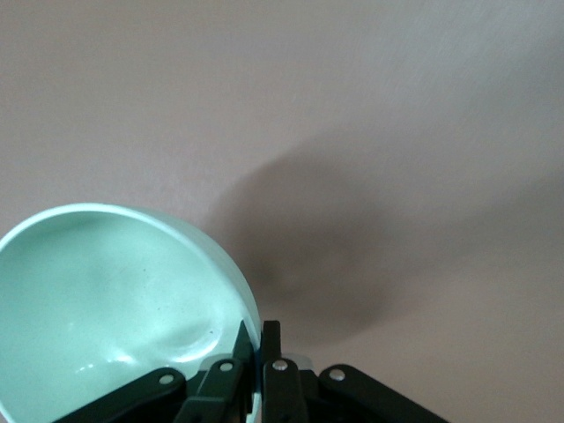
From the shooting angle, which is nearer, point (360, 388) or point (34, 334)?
point (360, 388)

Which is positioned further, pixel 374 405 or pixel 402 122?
pixel 402 122

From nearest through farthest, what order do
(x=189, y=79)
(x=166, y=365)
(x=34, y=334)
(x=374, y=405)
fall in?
(x=374, y=405) → (x=34, y=334) → (x=166, y=365) → (x=189, y=79)

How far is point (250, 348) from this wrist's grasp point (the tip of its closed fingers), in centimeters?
2.9

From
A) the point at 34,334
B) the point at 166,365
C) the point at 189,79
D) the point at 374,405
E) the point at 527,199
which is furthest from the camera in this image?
the point at 189,79

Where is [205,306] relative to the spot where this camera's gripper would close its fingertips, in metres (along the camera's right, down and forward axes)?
(-0.031, -0.011, 0.016)

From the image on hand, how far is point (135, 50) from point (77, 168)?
10.5 cm

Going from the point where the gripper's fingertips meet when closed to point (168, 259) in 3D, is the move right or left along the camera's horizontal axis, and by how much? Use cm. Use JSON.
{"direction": "left", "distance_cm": 4.8}

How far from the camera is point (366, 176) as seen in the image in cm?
22.9

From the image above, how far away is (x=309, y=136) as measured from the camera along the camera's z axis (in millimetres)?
232

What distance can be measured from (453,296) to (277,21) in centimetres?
21.8

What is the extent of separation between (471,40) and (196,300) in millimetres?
220

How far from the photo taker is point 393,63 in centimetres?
21.3

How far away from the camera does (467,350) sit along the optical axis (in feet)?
0.767

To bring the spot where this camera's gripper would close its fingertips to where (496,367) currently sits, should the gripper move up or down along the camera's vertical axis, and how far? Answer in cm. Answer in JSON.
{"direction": "down", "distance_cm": 4.7}

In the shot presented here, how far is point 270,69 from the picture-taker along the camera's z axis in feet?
0.753

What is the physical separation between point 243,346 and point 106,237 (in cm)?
8.7

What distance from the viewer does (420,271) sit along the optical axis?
0.231 m

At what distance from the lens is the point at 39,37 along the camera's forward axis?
0.858ft

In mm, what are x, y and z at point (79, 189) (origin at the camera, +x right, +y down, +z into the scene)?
(-167, -19, 277)

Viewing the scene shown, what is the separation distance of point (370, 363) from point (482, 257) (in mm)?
108

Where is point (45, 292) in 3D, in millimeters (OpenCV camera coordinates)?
(-113, 38, 160)

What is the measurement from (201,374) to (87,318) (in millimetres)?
91

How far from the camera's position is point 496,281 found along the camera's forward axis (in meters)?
0.222

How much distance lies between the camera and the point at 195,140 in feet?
0.818

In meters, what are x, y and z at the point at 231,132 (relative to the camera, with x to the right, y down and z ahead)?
(-0.038, -0.057, 0.243)

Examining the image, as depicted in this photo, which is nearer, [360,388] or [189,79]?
[360,388]
